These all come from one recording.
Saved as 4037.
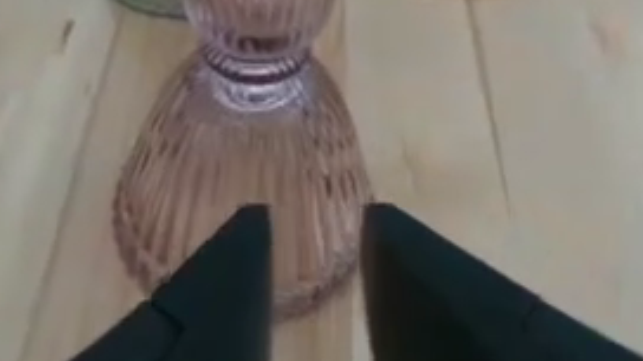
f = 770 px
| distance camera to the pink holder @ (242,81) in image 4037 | 16.3 cm |
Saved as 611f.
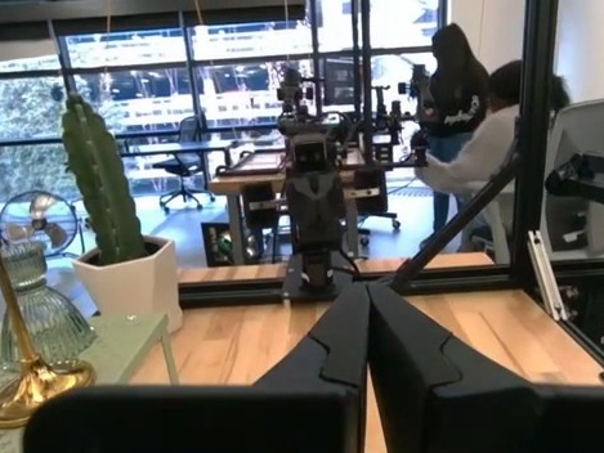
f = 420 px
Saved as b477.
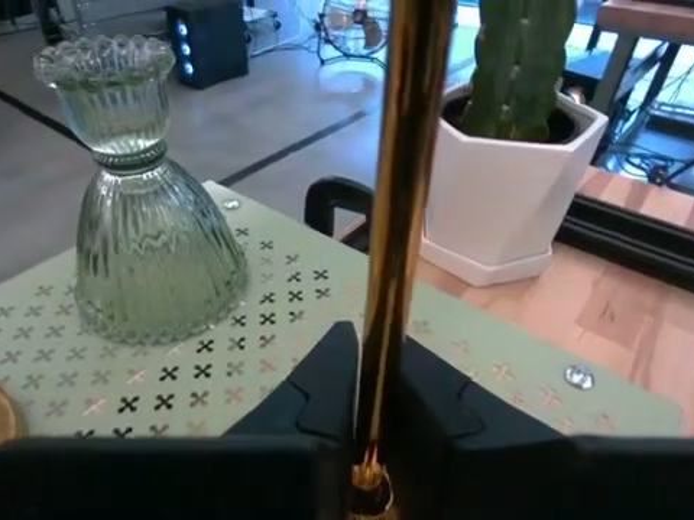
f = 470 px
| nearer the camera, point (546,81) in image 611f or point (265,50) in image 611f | point (546,81) in image 611f |
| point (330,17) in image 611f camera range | 420.5 cm |
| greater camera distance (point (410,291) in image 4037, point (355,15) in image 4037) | point (355,15) in image 4037 |
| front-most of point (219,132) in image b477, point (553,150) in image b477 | point (553,150) in image b477 |
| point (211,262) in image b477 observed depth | 18.0 cm |
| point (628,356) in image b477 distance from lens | 38.0 cm |
